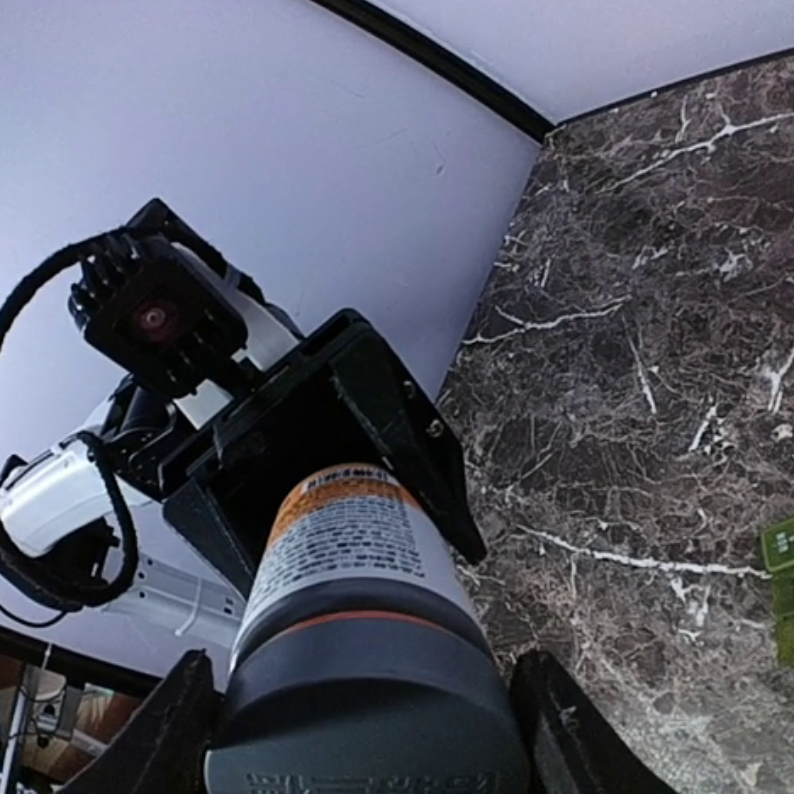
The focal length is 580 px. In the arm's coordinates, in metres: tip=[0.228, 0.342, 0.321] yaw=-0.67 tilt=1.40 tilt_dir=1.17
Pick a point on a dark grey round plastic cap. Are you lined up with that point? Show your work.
Dark grey round plastic cap: pixel (346, 704)
Going straight down, the gripper lands at: (369, 683)
Offset right in the image ≈ 0.015 m (as if seen from straight overhead; perspective puts the point's pixel left of the landing spot)
Offset up in the image ≈ -0.010 m
Image right, in the arm's axes = (cos(yaw), sin(yaw)) = (cos(-0.67), sin(-0.67)) = (0.784, -0.621)
Image up, in the arm's axes = (-sin(yaw), cos(yaw)) = (0.621, 0.784)
Move = offset right × image right + offset up × image up = 0.015 × (0.784, -0.621) + (-0.010) × (0.621, 0.784) = (0.006, -0.017) m
New position = tip + move = (0.228, 0.342) + (0.006, -0.017) = (0.234, 0.325) m
Distance to move = √(0.006² + (-0.017)²) = 0.018 m
Lined up (within 0.02 m)? 0.018 < 0.02, so yes
